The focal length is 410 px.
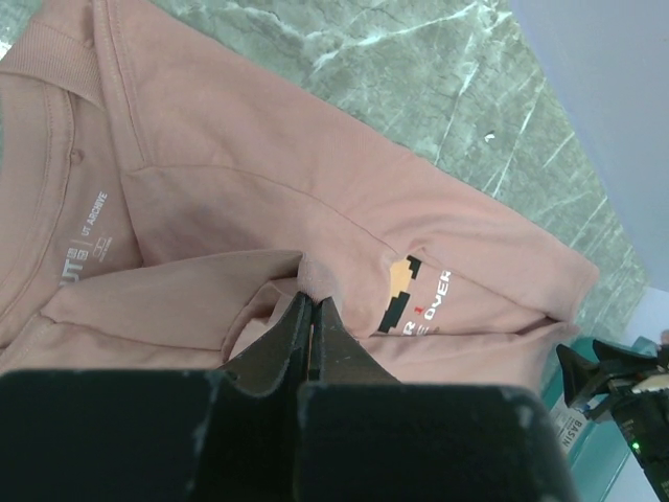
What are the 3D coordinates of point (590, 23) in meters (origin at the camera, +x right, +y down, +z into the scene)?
(0.210, -0.188, 0.331)

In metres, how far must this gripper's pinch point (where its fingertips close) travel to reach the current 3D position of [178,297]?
0.114

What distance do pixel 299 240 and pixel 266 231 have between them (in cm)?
2.7

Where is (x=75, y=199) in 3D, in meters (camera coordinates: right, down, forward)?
(-0.132, -0.028, 0.208)

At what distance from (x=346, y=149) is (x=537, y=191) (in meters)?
0.274

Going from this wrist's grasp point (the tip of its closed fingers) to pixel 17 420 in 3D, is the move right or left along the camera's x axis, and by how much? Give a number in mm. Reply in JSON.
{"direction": "left", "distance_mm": 19}

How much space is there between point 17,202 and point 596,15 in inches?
16.43

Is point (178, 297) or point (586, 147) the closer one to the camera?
point (178, 297)

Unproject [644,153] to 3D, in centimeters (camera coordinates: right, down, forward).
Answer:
(34.1, -11.0, 44.3)

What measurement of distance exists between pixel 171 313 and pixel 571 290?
0.515 m

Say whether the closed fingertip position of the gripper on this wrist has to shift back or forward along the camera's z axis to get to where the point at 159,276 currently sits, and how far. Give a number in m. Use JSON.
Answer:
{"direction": "forward", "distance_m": 0.070}

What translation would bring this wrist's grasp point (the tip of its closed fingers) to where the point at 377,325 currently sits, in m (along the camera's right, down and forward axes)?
(0.044, 0.044, 0.202)

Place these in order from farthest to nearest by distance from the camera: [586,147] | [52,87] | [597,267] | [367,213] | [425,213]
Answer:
1. [597,267]
2. [586,147]
3. [425,213]
4. [367,213]
5. [52,87]

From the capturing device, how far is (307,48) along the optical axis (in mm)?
259

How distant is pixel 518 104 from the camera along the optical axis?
391mm

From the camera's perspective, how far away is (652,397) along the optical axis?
405mm

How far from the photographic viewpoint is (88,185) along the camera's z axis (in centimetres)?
21.0

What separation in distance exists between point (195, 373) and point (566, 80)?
1.557 feet

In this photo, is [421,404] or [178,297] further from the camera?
[178,297]

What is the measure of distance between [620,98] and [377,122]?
260mm

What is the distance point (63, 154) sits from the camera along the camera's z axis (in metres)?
0.200

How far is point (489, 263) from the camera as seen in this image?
0.426 m

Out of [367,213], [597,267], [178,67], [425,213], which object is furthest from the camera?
[597,267]

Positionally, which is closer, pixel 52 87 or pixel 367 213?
pixel 52 87

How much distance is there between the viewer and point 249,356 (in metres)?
0.088

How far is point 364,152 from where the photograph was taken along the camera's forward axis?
29.6cm

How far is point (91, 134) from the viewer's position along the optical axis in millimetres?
204
